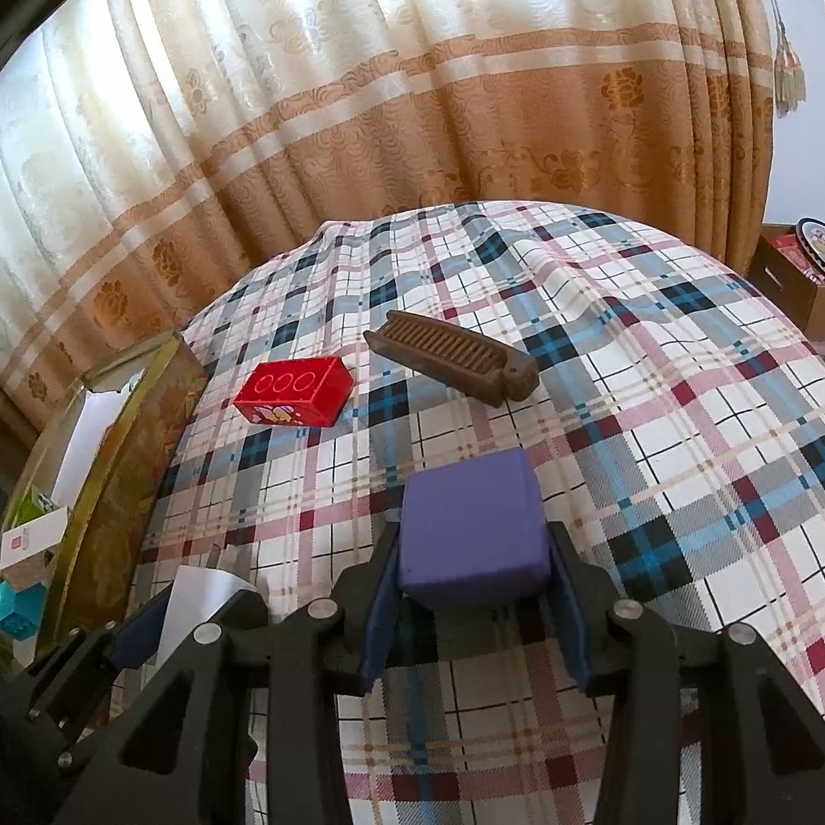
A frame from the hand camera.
Am I right that the purple block is wider than 2.5 inches? (Y/N)
N
What depth does the camera see the cardboard box at 769,270 at? A rough figure will do.
~24 inches
What's the camera's distance to the purple block? A rough figure will do.
~4 inches
